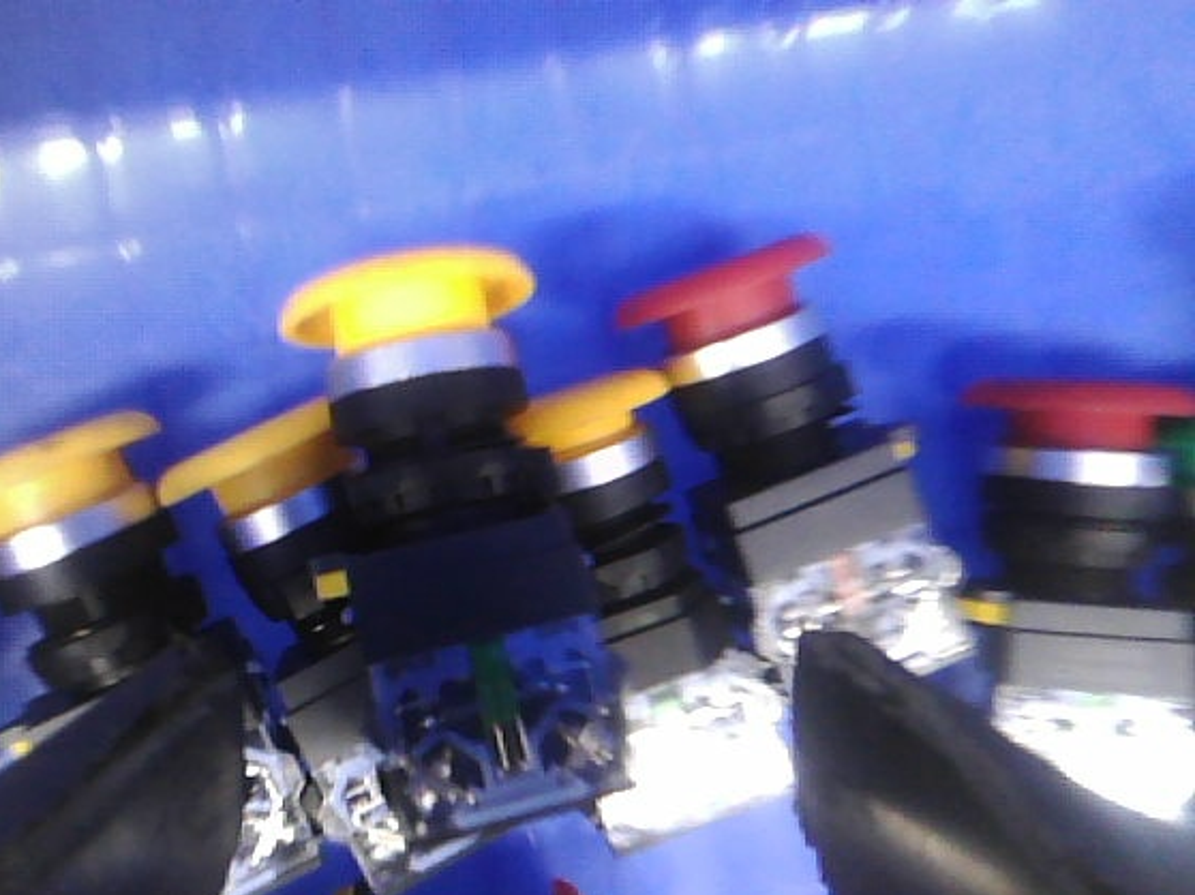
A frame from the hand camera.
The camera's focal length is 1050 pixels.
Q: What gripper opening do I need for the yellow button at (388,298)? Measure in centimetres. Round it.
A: ~1cm
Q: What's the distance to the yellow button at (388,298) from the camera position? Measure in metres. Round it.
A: ~0.15m
